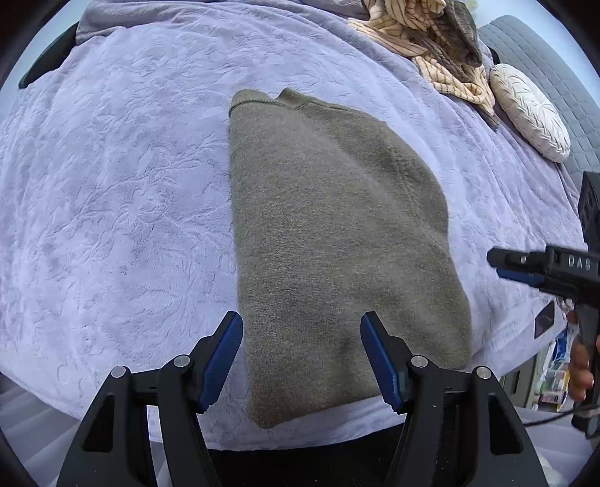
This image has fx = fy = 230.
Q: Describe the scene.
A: A grey-brown garment lies on a bed with a lilac bedspread, with black and blue gripper fingers in front of it. A pile of tan and brown fabric and a pale pillow are near the top right. Another black gripper-like device, with a hand beside it, comes in from the right.
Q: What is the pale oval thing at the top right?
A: A pillow
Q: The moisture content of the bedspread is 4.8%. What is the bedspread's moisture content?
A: The bedspread's moisture content is 4.8%.
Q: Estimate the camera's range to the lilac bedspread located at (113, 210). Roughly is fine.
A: Depth: 16 centimetres.
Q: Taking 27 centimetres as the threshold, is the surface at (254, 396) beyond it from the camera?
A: nope
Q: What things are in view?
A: A grey-brown garment, a lilac bedspread, a pile of tan and brown fabric, a pale pillow, black and blue grippers and part of a hand are in view.
